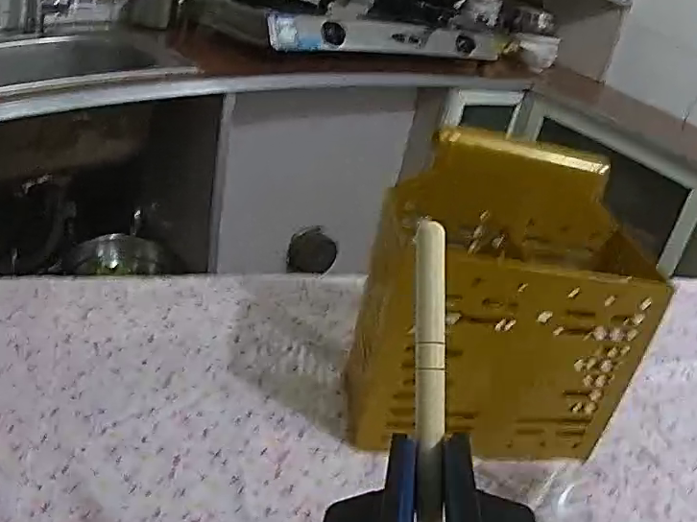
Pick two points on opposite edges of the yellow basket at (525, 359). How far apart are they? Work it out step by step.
True size ≈ 18.7 cm
Opposite edges: (478, 457), (553, 145)
Apparent size = sqrt((553 - 478)^2 + (457 - 145)^2) = 321 px
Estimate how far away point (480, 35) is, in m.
1.389
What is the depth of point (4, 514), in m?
0.218
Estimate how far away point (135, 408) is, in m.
0.300
